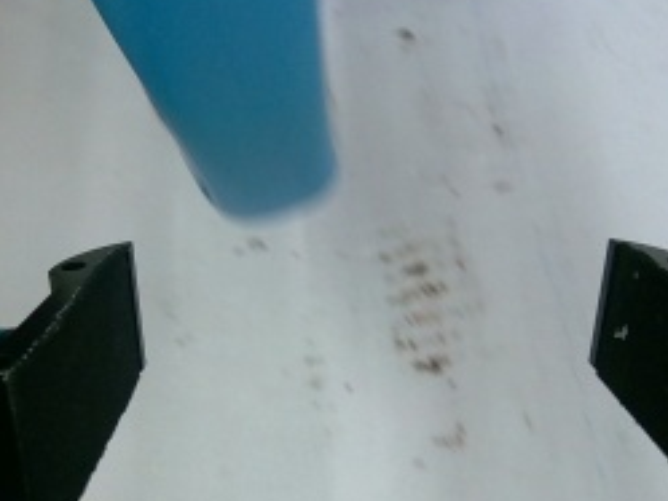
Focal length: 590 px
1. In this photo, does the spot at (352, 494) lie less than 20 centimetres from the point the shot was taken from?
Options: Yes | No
No
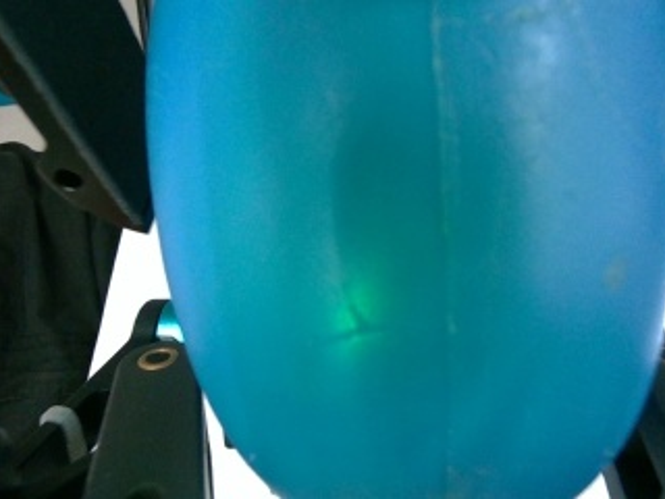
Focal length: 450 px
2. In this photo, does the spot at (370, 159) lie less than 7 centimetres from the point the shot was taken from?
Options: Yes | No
Yes
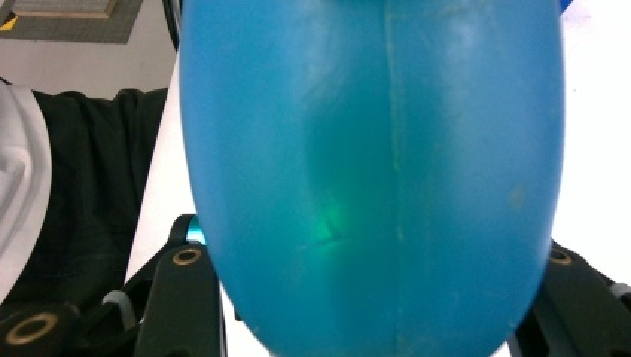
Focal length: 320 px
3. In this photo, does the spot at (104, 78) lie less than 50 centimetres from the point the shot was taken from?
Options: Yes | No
No
